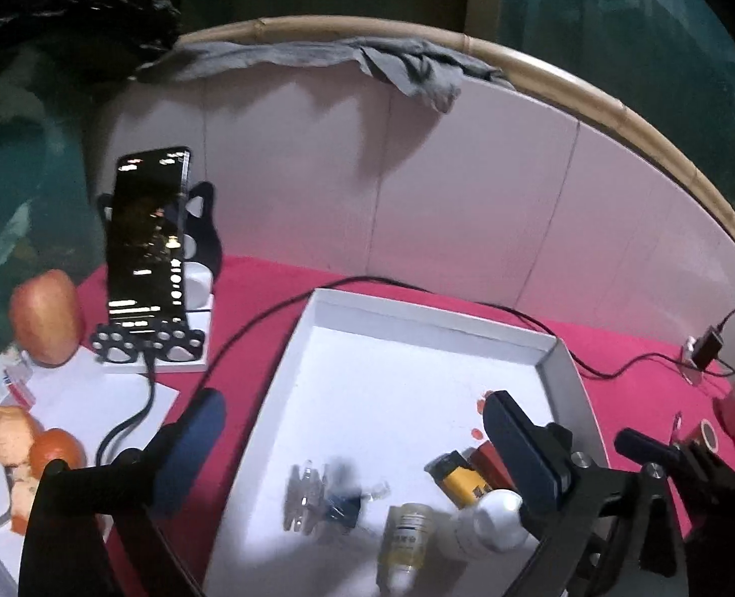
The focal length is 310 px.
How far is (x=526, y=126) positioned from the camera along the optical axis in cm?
24.4

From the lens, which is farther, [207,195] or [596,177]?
[596,177]

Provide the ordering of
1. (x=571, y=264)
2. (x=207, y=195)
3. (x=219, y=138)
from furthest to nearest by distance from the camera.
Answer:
1. (x=571, y=264)
2. (x=219, y=138)
3. (x=207, y=195)

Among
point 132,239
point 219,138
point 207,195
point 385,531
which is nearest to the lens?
point 385,531

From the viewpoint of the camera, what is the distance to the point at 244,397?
0.212 metres

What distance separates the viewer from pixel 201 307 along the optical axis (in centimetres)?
26.2

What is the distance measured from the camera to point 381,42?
0.218 meters

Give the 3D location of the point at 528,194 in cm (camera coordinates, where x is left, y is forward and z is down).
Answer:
(-17.1, 28.4, -11.1)

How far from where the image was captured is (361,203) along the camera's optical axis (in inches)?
12.16

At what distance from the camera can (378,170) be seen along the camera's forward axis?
11.34 inches

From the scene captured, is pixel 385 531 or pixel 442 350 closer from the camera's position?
pixel 385 531

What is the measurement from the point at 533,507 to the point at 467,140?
293mm

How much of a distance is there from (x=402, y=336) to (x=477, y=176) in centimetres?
17.5

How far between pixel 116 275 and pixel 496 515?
299 mm

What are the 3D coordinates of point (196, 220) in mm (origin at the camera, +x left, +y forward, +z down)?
(145, 231, -68)

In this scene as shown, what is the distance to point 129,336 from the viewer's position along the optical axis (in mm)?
184

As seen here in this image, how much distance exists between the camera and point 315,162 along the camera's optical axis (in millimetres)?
287

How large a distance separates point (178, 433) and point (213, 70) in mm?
319

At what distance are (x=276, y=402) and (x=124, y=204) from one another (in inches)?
7.99

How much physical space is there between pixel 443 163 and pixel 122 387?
1.152ft

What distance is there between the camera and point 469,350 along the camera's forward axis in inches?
11.21

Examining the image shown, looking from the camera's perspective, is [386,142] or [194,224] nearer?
[194,224]

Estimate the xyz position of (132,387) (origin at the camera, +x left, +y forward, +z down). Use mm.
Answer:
(186, 188, 70)
